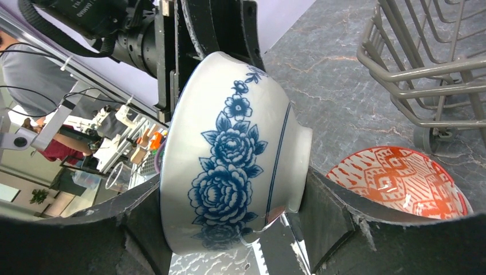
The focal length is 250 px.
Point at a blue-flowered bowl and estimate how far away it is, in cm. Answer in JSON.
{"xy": [236, 154], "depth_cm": 10.1}
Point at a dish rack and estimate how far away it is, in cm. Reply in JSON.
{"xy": [451, 89], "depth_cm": 14.1}
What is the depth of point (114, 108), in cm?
117.1
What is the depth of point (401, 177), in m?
0.214
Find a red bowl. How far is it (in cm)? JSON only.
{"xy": [390, 174], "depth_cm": 22.1}
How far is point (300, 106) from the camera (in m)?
0.445
